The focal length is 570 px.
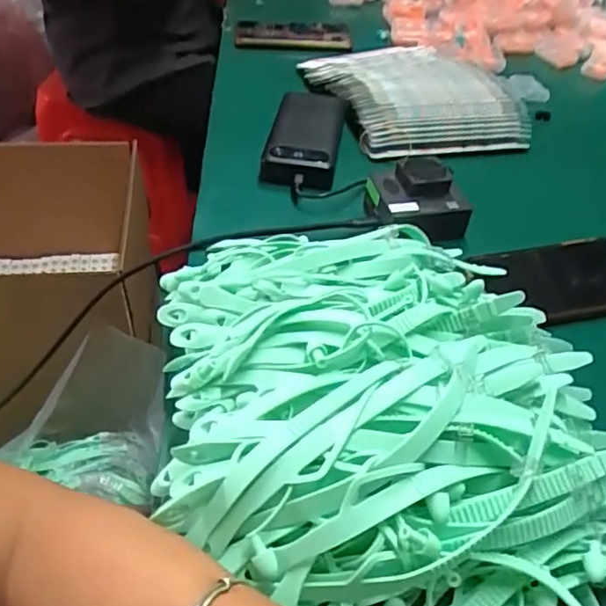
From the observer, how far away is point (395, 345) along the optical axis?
34.2cm

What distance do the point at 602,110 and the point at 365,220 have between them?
40.4 centimetres

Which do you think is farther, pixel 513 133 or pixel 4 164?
pixel 4 164

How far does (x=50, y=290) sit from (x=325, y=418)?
24.27 inches

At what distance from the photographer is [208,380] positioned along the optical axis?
335mm

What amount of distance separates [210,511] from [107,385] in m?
0.60

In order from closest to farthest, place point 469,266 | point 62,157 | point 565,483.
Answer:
point 565,483
point 469,266
point 62,157

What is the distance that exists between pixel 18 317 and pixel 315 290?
593mm

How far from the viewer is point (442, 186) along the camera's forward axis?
1.665 ft

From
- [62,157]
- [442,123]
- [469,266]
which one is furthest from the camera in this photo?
[62,157]

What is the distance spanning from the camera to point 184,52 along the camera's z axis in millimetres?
1077

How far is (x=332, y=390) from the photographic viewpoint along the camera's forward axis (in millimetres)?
313

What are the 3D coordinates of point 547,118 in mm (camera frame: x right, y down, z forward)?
(284, -215, 685)

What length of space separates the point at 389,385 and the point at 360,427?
30 mm

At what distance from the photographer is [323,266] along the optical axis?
1.331 feet

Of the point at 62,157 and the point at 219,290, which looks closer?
the point at 219,290

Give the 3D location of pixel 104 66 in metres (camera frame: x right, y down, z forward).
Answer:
(-0.352, -0.418, 1.018)

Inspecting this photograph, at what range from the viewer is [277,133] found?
1.950ft

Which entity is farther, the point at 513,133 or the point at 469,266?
the point at 513,133

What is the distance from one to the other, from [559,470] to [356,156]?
0.39m

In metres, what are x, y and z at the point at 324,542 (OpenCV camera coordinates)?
(0.010, 0.113, 0.268)

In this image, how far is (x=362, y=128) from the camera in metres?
0.60

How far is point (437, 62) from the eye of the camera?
2.223 ft
